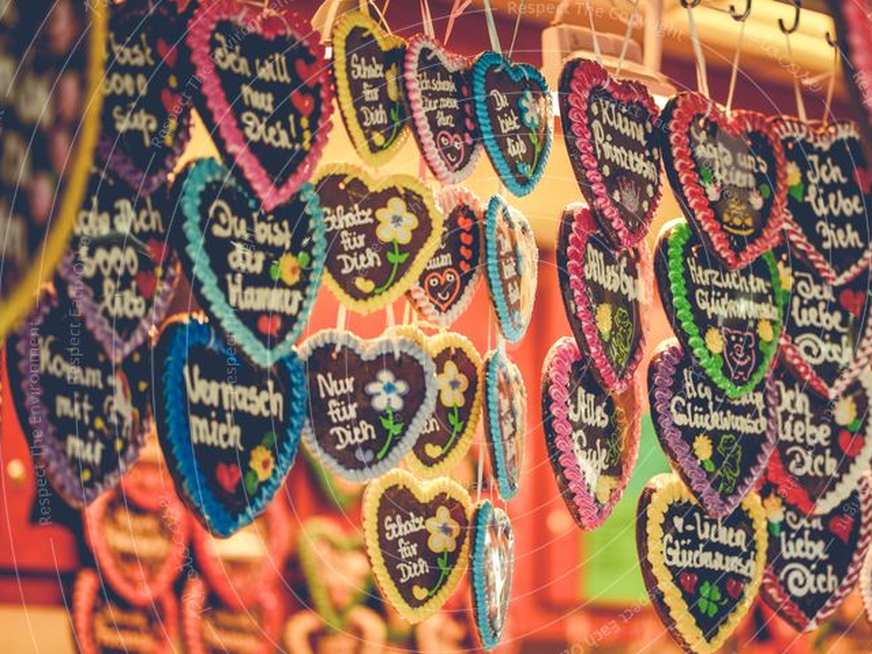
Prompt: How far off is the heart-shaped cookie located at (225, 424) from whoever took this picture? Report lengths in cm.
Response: 147.6 centimetres

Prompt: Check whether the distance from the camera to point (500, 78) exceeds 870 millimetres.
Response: yes

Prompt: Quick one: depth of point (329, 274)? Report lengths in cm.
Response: 153.0 centimetres

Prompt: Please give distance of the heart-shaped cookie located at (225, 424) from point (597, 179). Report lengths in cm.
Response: 34.1 centimetres

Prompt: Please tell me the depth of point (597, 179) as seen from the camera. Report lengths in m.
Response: 1.599 metres

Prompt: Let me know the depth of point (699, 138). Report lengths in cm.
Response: 168.4 centimetres

